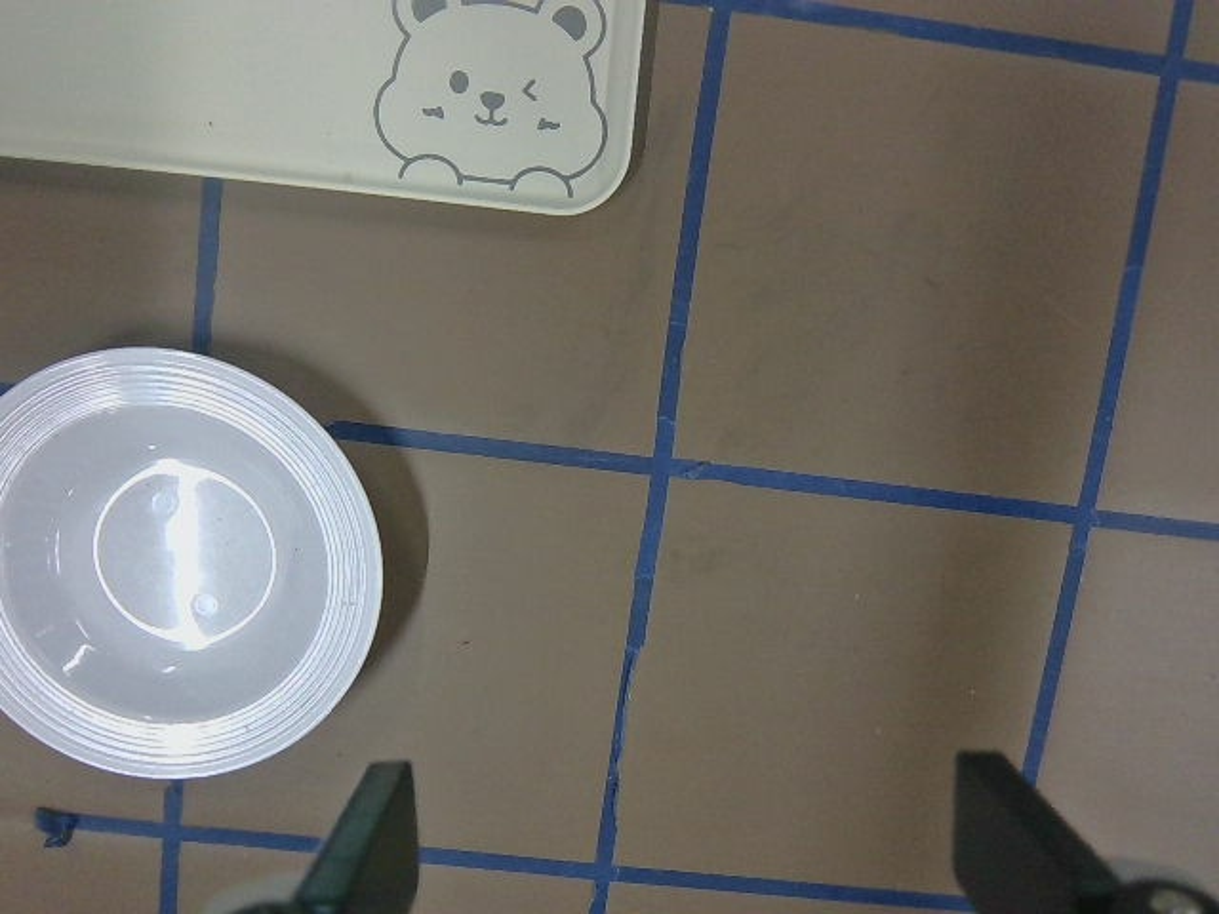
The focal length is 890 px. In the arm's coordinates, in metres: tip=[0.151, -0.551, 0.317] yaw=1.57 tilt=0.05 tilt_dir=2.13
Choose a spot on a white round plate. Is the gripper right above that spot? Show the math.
White round plate: pixel (193, 547)
Going straight down, the gripper lands at: (614, 513)
Gap right in the image ≈ -0.224 m
Gap up in the image ≈ -0.012 m
Image right, in the arm's axes = (cos(yaw), sin(yaw)) = (cos(1.57), sin(1.57)) = (0.001, 1.000)
Image up, in the arm's axes = (-sin(yaw), cos(yaw)) = (-1.000, 0.001)
Move = gap right * image right + gap up * image up = -0.224 * (0.001, 1.000) + (-0.012) * (-1.000, 0.001) = (0.012, -0.224) m
Target = tip + move = (0.151, -0.551) + (0.012, -0.224) = (0.163, -0.775) m
Length of the move = sqrt(0.012^2 + (-0.224)^2) = 0.224 m
Lined up (within 0.02 m)? 0.224 >= 0.02, so no
